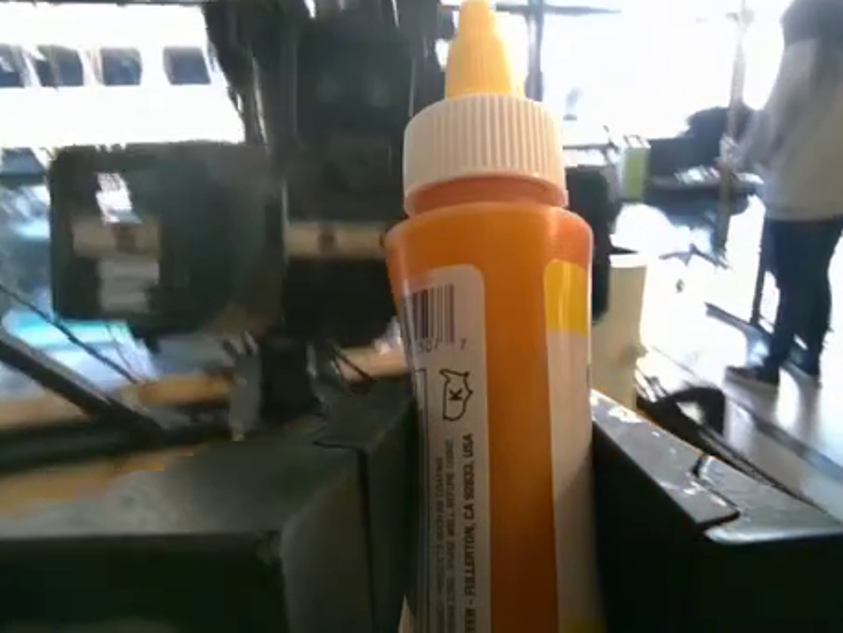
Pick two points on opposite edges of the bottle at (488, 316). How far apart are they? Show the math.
Physical size ≈ 2.7 cm
Opposite edges: (401, 319), (591, 314)
Size in pixels = √((591 − 401)² + (319 − 314)²) = 190 px
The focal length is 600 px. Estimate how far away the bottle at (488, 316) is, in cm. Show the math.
Depth = focal length × physical size ÷ size in pixels = 600 × 2.7 ÷ 190 = 8.5 cm
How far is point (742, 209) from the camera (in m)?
3.699
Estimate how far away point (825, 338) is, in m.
2.500
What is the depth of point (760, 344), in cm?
293.4
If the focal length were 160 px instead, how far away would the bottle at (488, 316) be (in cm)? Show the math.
Depth = focal length × physical size ÷ size in pixels = 160 × 2.7 ÷ 190 = 2.3 cm
